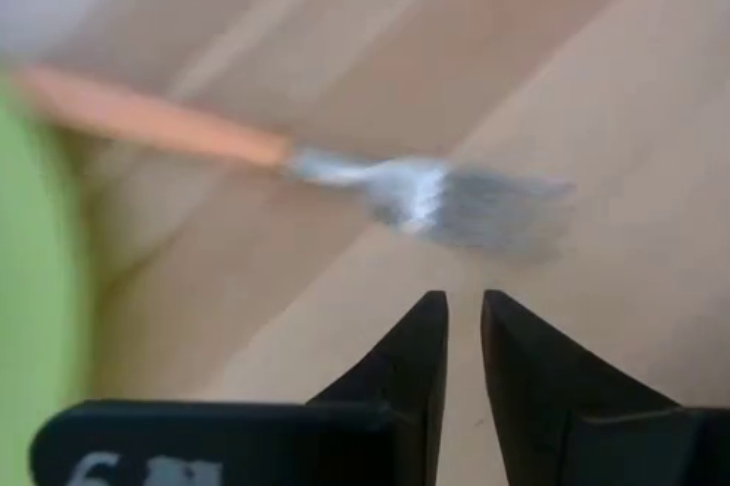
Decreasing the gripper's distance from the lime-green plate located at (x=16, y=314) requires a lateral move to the left.
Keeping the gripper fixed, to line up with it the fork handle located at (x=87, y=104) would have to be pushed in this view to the right.
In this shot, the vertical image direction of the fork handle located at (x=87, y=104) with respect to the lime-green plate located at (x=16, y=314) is up.
